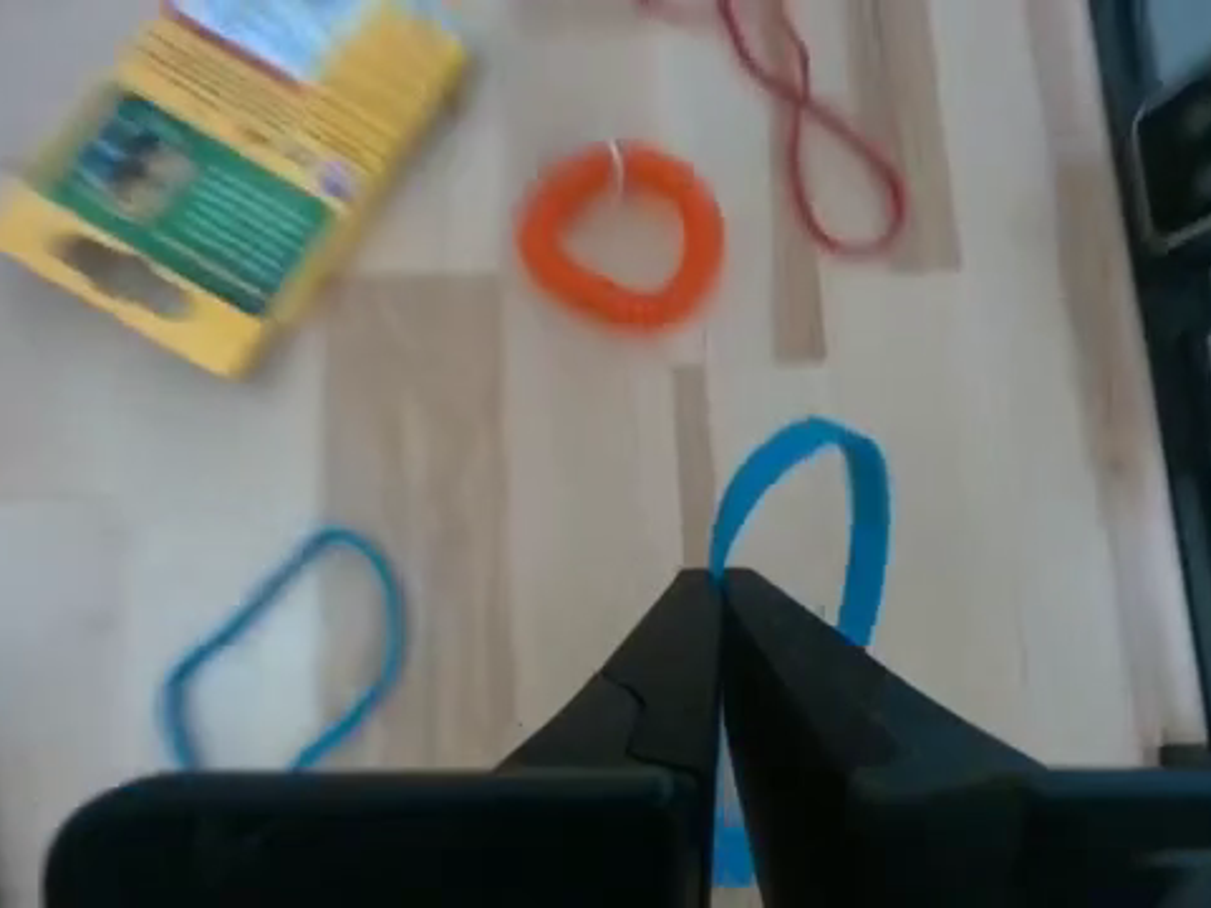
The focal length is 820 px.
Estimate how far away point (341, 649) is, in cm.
19.6
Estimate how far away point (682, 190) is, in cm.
22.6
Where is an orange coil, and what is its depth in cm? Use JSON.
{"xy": [579, 180], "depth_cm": 22.3}
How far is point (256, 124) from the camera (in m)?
0.204
